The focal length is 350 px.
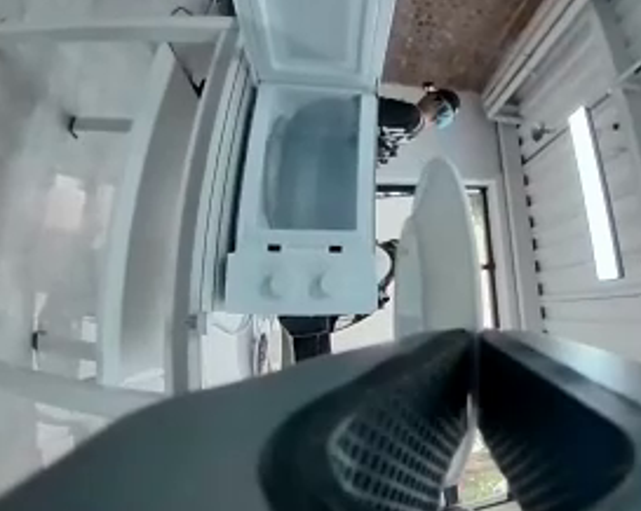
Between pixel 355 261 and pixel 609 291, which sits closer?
pixel 355 261

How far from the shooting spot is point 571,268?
2.302 metres

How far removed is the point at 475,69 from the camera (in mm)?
2773

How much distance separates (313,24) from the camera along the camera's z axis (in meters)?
0.453

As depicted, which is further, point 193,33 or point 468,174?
point 468,174

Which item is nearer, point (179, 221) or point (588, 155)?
point (179, 221)

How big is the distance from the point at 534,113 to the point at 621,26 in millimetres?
1279

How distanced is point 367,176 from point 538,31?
2496 mm

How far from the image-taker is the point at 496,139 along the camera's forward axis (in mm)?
3091

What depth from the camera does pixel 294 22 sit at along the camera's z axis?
0.455 metres

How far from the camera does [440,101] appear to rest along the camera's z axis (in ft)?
5.202

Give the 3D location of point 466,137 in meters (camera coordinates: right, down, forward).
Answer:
(1.380, -1.145, 3.131)

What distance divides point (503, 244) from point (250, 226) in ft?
9.880

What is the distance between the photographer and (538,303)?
9.182ft

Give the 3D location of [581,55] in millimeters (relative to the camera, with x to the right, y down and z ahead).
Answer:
(1892, -1489, 1863)

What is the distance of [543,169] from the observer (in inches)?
102.52

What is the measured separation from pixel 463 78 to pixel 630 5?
178.9 centimetres
